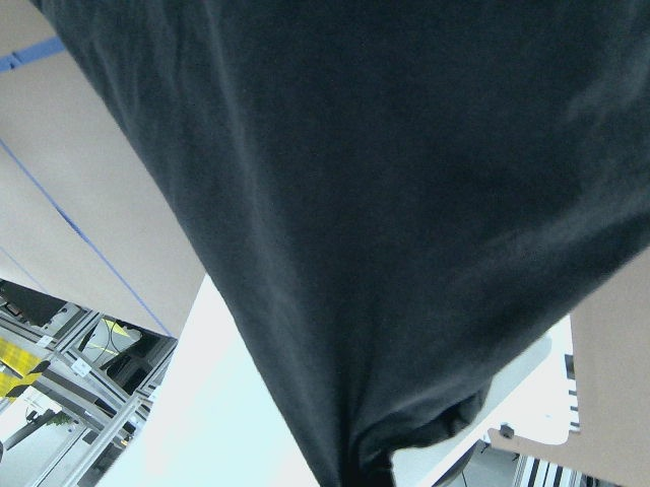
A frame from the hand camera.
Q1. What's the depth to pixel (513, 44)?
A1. 15 centimeters.

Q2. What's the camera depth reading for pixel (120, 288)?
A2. 64 centimeters.

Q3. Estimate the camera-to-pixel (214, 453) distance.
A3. 22 centimeters.

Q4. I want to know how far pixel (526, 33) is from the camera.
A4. 14 centimeters.

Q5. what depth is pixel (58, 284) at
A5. 81 centimeters.

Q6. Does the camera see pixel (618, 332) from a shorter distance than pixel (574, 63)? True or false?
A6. False.

